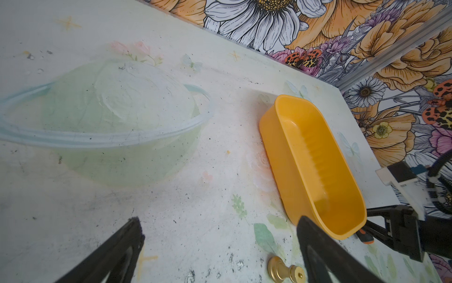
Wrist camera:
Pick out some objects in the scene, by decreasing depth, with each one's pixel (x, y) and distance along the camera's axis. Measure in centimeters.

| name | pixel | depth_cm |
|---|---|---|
| yellow plastic bin | [314, 180] | 36.8 |
| brass knob | [277, 270] | 22.3 |

